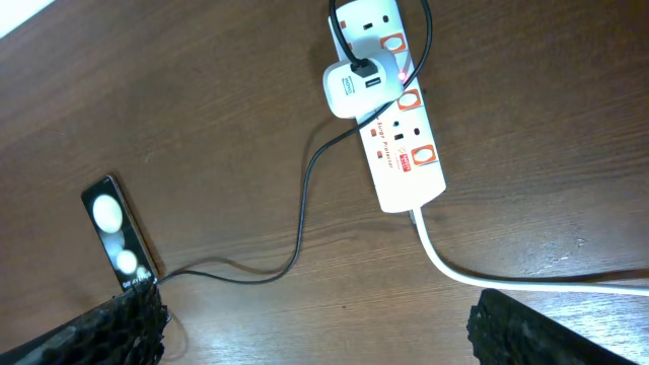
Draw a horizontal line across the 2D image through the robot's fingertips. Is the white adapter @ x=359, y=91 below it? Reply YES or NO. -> NO
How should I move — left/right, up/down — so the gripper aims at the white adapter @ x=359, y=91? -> right: 3 centimeters; up: 2 centimeters
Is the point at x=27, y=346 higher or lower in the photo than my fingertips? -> lower
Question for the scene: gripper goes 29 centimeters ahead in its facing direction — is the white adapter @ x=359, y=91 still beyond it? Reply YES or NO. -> NO
